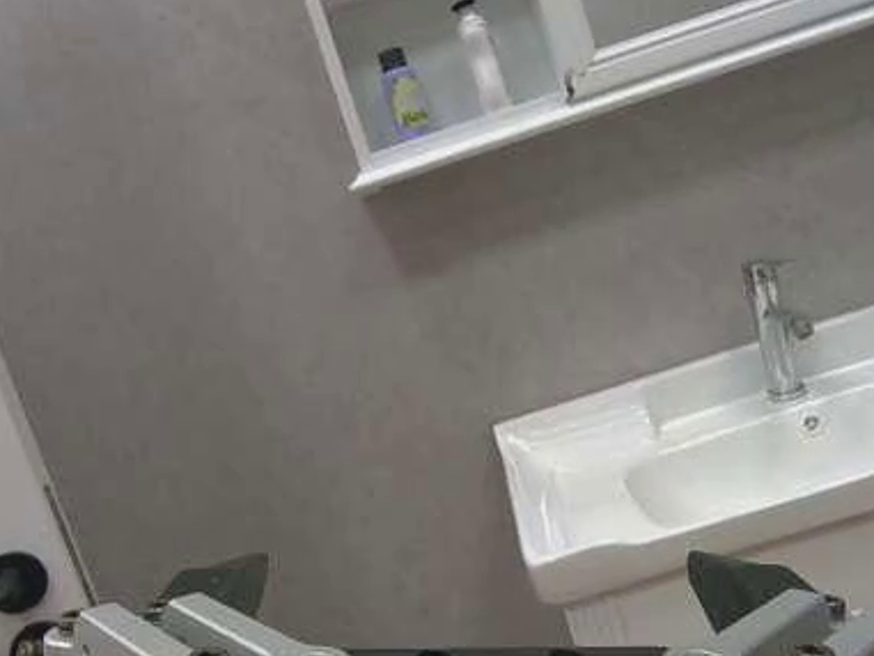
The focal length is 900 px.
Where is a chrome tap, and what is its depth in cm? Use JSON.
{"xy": [783, 329], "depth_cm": 88.1}
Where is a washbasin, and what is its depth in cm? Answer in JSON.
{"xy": [645, 471], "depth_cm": 85.3}
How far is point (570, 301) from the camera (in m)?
0.931
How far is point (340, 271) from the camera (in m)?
0.917
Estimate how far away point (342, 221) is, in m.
0.910
